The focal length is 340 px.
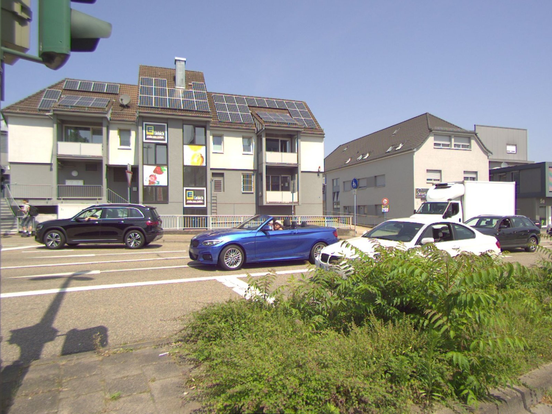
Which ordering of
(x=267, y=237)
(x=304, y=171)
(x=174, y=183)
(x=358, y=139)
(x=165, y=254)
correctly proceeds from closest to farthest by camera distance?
(x=267, y=237) < (x=165, y=254) < (x=174, y=183) < (x=304, y=171) < (x=358, y=139)

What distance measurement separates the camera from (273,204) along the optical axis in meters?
29.3

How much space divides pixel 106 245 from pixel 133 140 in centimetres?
1454

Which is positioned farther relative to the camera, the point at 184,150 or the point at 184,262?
the point at 184,150

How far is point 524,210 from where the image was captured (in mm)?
40421

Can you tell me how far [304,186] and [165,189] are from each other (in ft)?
40.0

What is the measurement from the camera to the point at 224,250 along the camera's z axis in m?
8.21

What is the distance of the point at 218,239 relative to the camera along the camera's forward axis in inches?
332

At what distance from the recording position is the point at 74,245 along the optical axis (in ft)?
40.6

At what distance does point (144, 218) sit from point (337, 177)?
37415mm

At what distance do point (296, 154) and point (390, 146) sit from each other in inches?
594

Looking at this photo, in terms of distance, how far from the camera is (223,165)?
27789 millimetres

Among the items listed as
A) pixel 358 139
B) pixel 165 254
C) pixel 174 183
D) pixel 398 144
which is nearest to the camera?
pixel 165 254

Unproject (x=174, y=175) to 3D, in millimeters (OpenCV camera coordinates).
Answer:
(-7306, -2177, 24132)

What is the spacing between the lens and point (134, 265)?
8.22 metres

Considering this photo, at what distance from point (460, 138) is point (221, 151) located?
2575 cm

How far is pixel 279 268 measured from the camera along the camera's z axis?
8.26m

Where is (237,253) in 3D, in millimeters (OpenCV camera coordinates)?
(-958, 1107, 8447)

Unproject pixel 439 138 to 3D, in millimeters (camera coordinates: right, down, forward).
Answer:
(16741, -6761, 35713)

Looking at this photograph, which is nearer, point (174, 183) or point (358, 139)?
point (174, 183)

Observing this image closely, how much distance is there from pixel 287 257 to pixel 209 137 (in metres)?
19.5

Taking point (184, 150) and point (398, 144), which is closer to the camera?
point (184, 150)

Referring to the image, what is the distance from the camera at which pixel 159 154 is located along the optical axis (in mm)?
26141
